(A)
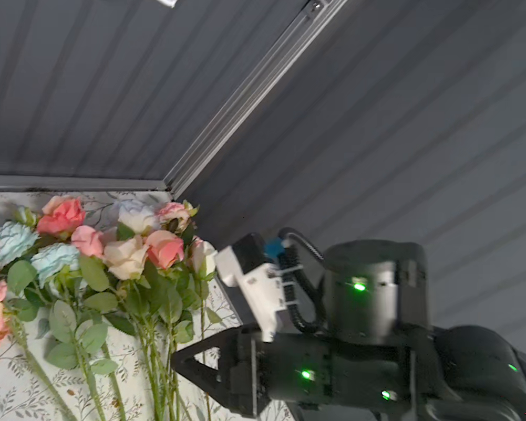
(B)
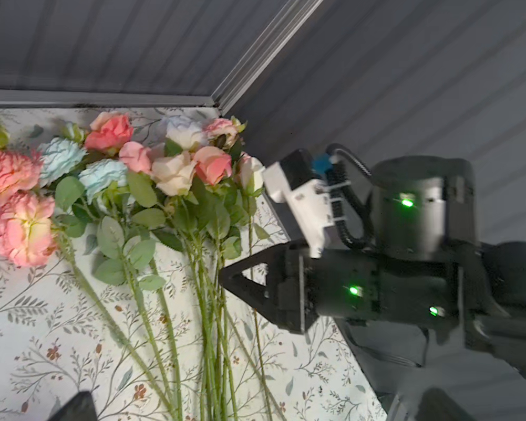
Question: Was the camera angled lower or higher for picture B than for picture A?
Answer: lower

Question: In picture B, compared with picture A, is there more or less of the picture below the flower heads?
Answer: more

